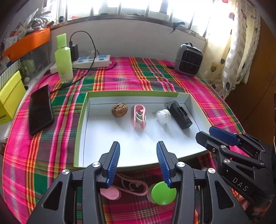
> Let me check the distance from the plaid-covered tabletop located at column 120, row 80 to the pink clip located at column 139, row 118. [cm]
Straight line: 14.6 cm.
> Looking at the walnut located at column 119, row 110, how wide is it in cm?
3.0 cm, roughly.
